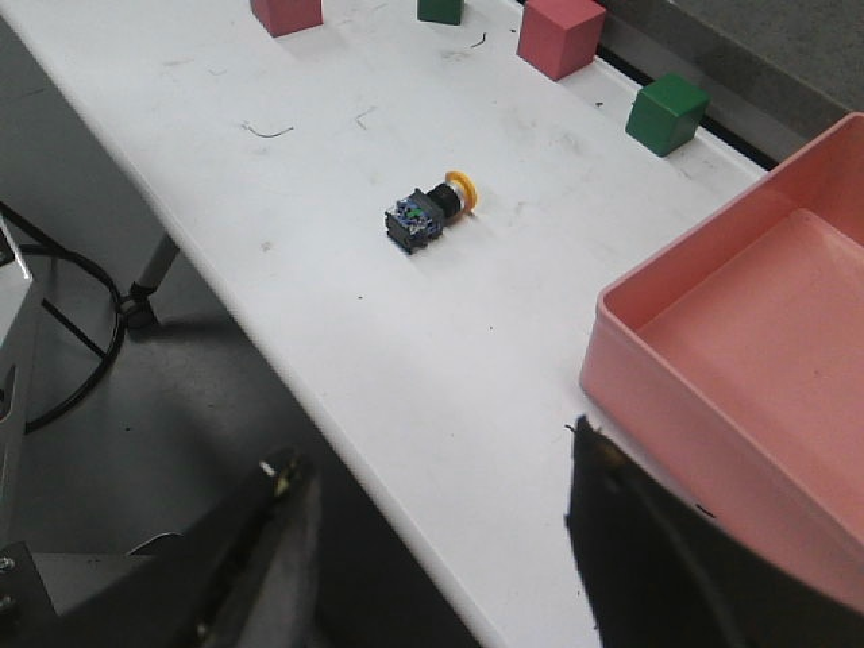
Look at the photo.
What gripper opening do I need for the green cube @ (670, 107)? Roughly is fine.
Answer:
~64 mm
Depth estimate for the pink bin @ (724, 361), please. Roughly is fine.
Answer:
~501 mm
